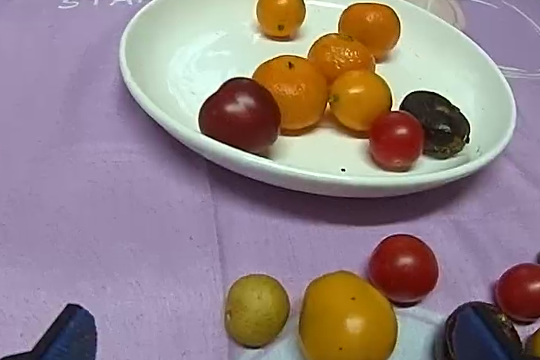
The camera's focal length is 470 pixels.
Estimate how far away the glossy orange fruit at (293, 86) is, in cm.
25.6
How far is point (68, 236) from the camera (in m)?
0.201
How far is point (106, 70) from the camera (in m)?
0.292
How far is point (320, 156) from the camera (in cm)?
25.2
